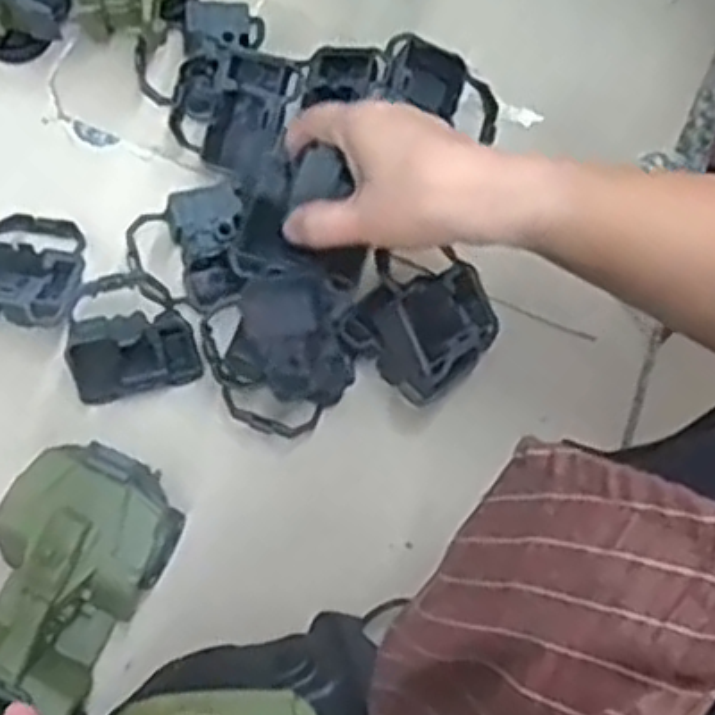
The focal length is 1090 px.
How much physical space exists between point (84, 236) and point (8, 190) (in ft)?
0.19

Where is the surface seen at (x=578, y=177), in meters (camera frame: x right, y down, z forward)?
(0.090, -0.073, 0.453)

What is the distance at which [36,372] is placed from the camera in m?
0.62

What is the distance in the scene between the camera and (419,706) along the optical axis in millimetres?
346

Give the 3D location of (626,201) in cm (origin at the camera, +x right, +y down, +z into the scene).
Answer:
(10.7, -6.2, 44.5)

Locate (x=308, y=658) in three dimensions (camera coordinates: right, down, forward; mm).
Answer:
(-24, 147, 523)

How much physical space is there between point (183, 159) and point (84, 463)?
20.7 centimetres

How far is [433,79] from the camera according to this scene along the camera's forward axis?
2.150ft

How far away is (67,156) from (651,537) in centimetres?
51.2

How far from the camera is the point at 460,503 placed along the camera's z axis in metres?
0.60

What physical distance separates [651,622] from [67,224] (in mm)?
494

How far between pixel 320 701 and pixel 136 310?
0.799 feet

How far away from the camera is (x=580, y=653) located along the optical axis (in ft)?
0.77

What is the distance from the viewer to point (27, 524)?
0.53m

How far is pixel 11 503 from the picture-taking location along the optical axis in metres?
0.53

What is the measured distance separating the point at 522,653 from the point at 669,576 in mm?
46

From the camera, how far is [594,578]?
239 millimetres

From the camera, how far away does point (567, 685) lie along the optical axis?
0.769ft
